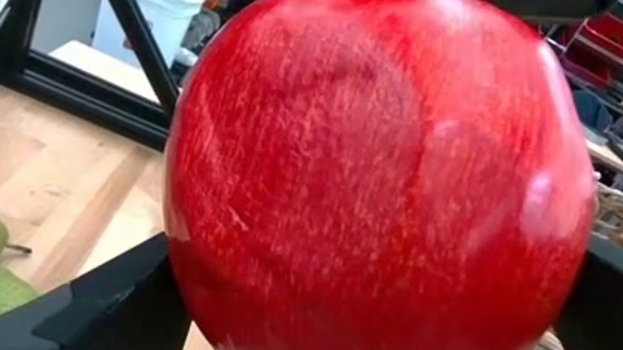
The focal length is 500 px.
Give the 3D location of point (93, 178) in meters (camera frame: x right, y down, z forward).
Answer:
(-0.212, 0.003, 0.483)

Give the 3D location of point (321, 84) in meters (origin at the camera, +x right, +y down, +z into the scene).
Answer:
(0.001, -0.013, 0.069)

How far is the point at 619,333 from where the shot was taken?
7.9 cm

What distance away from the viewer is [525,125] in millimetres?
69

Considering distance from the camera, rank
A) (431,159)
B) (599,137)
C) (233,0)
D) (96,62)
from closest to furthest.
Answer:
(431,159), (96,62), (599,137), (233,0)

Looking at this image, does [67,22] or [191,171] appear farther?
[67,22]

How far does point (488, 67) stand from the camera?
7.0 cm

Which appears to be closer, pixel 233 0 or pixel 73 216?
pixel 73 216

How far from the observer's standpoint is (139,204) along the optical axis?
483mm

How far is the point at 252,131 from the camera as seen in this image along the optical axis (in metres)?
0.07

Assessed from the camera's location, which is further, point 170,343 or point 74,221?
point 74,221

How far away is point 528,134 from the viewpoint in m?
0.07

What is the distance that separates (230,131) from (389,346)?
0.04 meters

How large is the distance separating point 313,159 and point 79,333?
37 mm

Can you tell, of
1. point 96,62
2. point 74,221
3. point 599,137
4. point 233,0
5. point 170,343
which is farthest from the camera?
point 233,0

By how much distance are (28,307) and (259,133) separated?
39mm

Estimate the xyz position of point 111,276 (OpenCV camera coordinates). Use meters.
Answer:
(-0.031, 0.016, 0.077)

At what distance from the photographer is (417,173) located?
6.6cm

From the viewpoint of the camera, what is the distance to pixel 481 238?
0.07m

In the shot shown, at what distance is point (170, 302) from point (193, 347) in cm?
31.9

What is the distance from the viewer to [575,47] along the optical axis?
4.01 m
